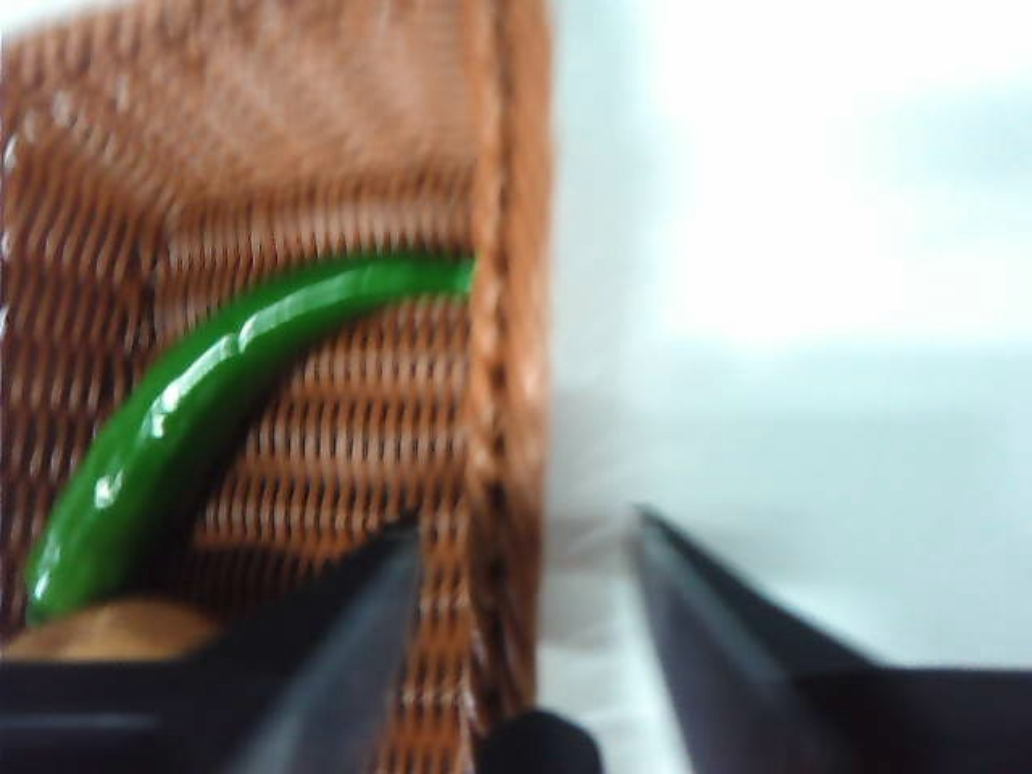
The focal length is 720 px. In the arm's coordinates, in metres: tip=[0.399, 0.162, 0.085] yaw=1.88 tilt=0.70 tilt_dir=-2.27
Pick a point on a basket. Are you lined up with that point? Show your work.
Basket: at (199, 145)
Where the gripper would land if lowered vertically: (536, 525)
Offset right in the image: about -0.116 m
Offset up in the image: about 0.110 m
Image right, in the arm's axes = (cos(yaw), sin(yaw)) = (cos(1.88), sin(1.88)) = (-0.304, 0.953)
Image up, in the arm's axes = (-sin(yaw), cos(yaw)) = (-0.953, -0.304)
Move = offset right * image right + offset up * image up = -0.116 * (-0.304, 0.953) + 0.110 * (-0.953, -0.304) = (-0.070, -0.144) m
Target = tip + move = (0.399, 0.162) + (-0.070, -0.144) = (0.329, 0.018) m
Length of the move = sqrt((-0.070)^2 + (-0.144)^2) = 0.160 m
Lined up (within 0.02 m)? 0.160 >= 0.02, so no
